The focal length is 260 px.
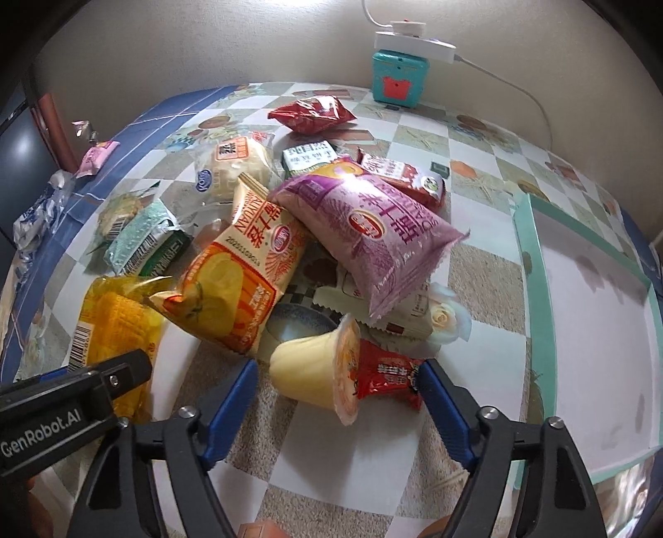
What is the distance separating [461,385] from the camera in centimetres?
12.3

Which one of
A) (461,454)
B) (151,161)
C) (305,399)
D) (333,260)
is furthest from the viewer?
(151,161)

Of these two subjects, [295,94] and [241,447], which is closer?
[241,447]

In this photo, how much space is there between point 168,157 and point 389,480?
0.372 meters

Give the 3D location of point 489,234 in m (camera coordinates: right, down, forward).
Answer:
(0.125, -0.047, 0.177)

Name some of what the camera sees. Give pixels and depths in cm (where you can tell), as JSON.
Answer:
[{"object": "purple packet", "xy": [369, 224], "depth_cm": 10.5}, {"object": "orange packet", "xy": [236, 286], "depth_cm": 11.1}, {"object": "white power strip", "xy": [416, 46]}, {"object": "small red candy packet", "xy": [388, 379], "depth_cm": 11.7}, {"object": "yellow jelly cup", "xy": [315, 373], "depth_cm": 9.3}]

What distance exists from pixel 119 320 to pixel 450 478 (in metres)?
0.191

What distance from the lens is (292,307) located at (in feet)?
0.472

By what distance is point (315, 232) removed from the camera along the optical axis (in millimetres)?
126

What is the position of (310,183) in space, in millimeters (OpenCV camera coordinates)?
(-14, -57, 125)

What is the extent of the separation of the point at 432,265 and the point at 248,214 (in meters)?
0.095

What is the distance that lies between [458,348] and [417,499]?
3.50 inches

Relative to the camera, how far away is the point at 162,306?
0.096 m

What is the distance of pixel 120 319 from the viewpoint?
97 millimetres

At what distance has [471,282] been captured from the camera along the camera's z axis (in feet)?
0.510

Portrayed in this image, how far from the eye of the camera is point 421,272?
104 millimetres

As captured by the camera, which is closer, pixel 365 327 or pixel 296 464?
pixel 296 464

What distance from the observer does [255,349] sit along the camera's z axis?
0.401 feet
